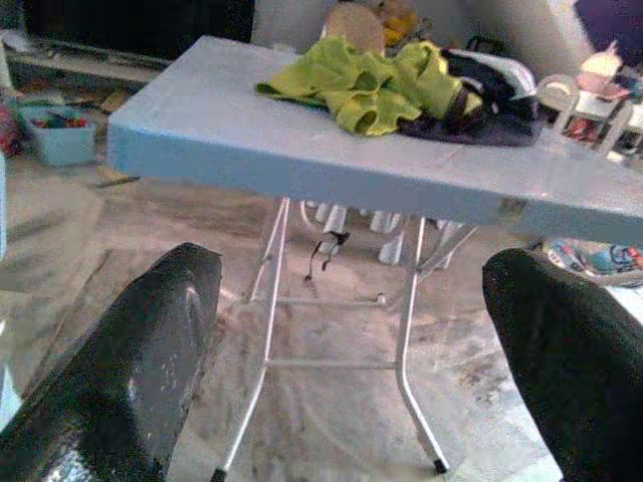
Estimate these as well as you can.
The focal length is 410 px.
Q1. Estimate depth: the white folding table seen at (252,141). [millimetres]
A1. approx. 334 millimetres

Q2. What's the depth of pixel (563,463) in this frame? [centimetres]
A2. approx. 7.3 centimetres

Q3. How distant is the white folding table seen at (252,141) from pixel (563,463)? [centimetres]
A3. approx. 30.3 centimetres

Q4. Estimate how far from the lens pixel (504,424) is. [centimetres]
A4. approx. 107.0 centimetres

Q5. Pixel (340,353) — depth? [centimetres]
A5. approx. 114.9 centimetres

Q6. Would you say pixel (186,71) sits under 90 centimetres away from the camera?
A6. yes

